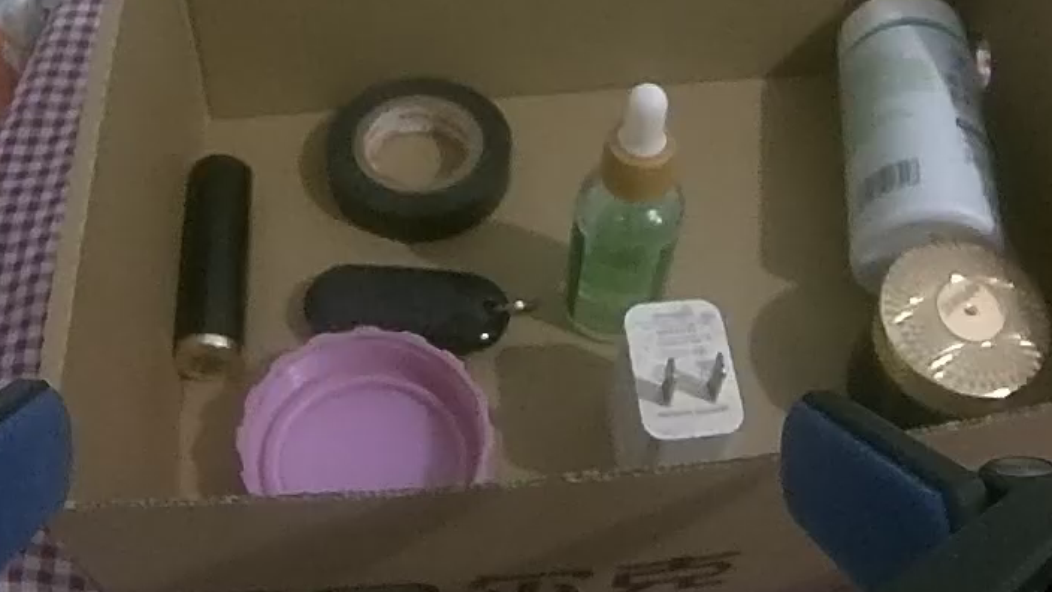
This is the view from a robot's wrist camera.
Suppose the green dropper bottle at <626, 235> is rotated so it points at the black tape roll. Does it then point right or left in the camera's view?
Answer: left
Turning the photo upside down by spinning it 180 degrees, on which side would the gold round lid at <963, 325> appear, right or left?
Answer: left
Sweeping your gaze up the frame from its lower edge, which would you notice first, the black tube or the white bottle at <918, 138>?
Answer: the black tube
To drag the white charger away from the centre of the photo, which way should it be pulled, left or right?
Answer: right
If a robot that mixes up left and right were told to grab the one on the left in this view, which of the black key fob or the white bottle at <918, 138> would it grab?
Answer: the white bottle
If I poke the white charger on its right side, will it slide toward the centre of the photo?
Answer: yes
